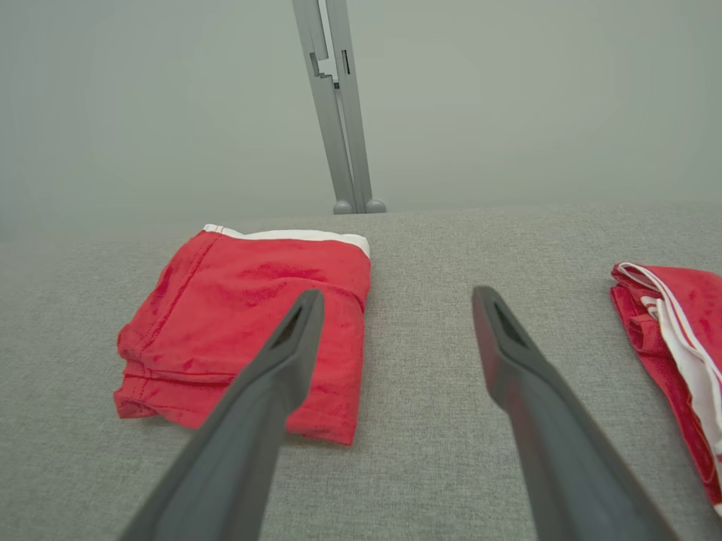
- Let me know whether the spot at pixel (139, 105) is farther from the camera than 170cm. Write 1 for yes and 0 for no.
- 0
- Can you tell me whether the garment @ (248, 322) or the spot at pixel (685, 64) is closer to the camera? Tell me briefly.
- Pretty sure it's the garment @ (248, 322).
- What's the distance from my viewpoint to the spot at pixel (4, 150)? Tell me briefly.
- It's about 81.4cm away.
